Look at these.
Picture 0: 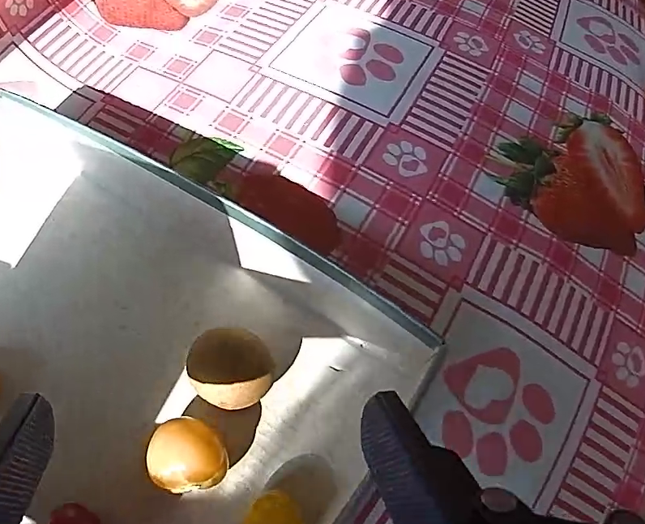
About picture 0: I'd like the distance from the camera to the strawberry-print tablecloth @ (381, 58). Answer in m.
The camera's distance to the strawberry-print tablecloth @ (381, 58) comes out to 0.24 m.
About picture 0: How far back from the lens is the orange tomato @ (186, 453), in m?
The orange tomato @ (186, 453) appears at a camera distance of 0.13 m.
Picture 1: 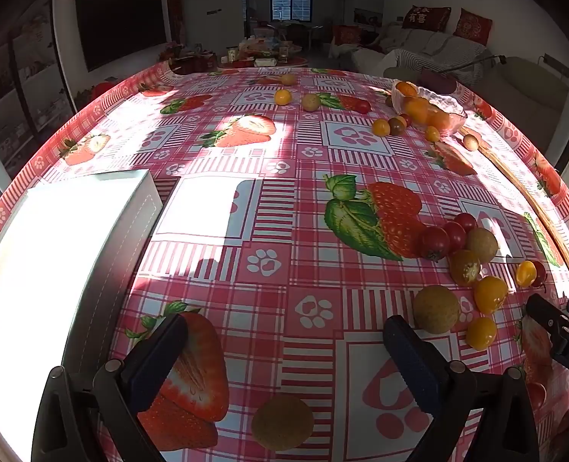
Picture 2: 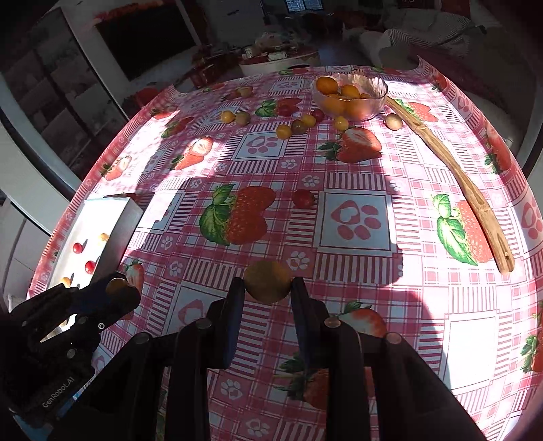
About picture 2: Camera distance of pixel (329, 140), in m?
Looking through the camera, pixel (329, 140) is about 0.25 m away.
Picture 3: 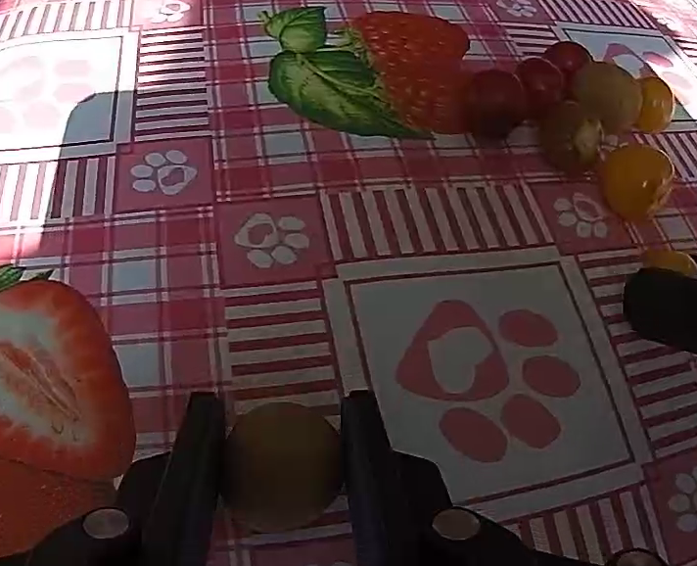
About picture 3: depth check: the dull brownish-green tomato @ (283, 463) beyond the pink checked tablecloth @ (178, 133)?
no
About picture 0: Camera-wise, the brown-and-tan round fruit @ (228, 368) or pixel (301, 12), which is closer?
Between the brown-and-tan round fruit @ (228, 368) and pixel (301, 12), the lens is nearest to the brown-and-tan round fruit @ (228, 368).
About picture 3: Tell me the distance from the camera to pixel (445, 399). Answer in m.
Pixel (445, 399) sits 0.14 m from the camera.
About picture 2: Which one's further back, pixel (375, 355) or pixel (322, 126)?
Comparing how far pixel (375, 355) and pixel (322, 126) are from the camera, the farther is pixel (322, 126).
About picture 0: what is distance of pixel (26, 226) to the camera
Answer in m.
The scene depth at pixel (26, 226) is 0.18 m.
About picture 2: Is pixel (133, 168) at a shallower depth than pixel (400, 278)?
no
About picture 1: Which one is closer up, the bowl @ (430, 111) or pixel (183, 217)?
The nearer to the camera, of the bowl @ (430, 111) and pixel (183, 217), is pixel (183, 217).
